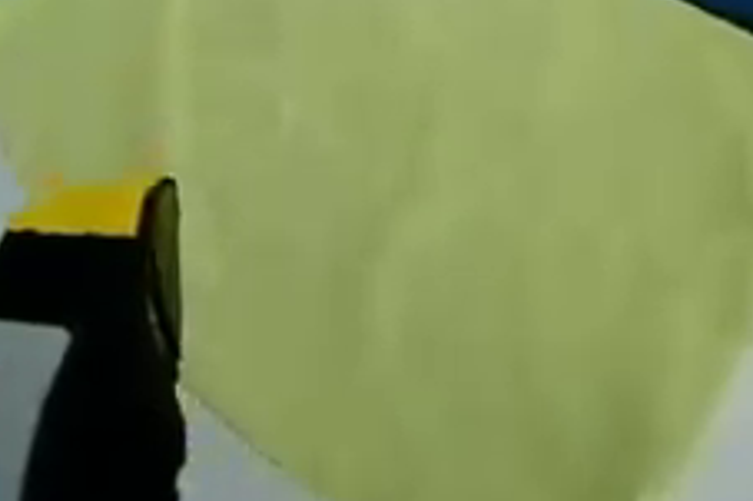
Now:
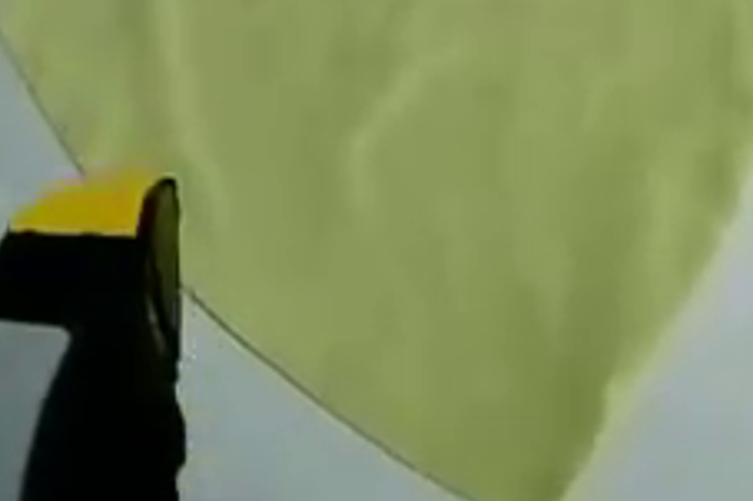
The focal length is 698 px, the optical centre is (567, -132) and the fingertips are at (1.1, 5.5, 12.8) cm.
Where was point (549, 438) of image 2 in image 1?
out of view
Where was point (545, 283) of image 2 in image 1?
[570, 410]
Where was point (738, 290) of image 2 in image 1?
out of view
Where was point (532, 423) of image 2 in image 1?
out of view
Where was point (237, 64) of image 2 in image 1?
[248, 191]
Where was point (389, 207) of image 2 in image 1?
[411, 339]
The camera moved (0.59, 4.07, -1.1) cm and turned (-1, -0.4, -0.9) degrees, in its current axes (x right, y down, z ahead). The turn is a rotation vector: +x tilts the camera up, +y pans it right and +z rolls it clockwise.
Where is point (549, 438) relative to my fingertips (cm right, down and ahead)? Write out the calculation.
Match in image 1: out of view, so can't triangulate
Depth: about 14.8 cm
Right of the camera: about -0.5 cm
Down from the camera: about 16.0 cm
From the fingertips = (right, down, depth) - fingertips = (-0.5, 16.0, 14.8) - (1.1, 5.5, 12.8) = (-1.6, 10.5, 2.0) cm
Is that point where the fingertips would close? no
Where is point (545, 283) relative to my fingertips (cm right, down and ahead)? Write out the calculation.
Match in image 1: (570, 410)
Lens distortion: too large to triangulate
Depth: about 18.2 cm
Right of the camera: about -0.7 cm
Down from the camera: about 12.4 cm
From the fingertips = (right, down, depth) - fingertips = (-0.7, 12.4, 18.2) - (1.1, 5.5, 12.8) = (-1.8, 6.9, 5.4) cm
Is that point where the fingertips would close? no
